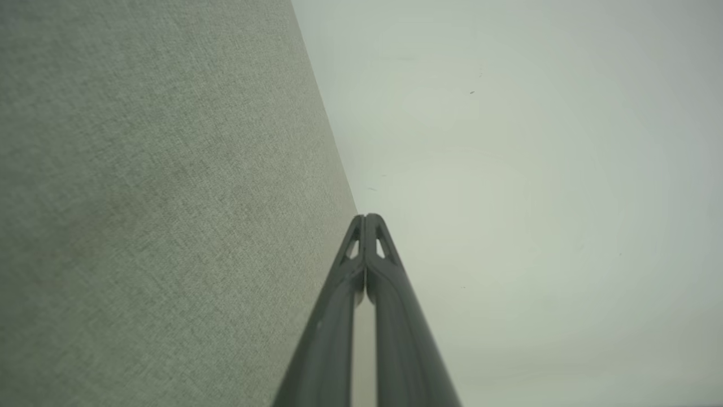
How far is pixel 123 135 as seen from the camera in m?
0.138

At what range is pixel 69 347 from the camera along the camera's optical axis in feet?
0.348

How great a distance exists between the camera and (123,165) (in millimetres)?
138

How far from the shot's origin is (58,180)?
111 millimetres

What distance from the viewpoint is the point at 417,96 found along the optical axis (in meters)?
0.468

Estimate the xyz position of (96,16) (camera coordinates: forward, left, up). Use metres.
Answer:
(0.127, 0.134, 0.100)

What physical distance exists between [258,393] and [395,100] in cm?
45.2

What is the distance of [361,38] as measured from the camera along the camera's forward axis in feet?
1.434

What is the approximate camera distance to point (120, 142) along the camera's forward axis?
0.137 metres

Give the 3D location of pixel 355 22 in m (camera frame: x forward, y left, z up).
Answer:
(0.427, 0.013, 0.306)

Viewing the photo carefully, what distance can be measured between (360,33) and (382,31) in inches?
1.43

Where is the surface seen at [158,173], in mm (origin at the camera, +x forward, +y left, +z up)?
(157, 120, 25)

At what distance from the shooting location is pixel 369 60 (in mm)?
451

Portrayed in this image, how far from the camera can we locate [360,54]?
17.64 inches
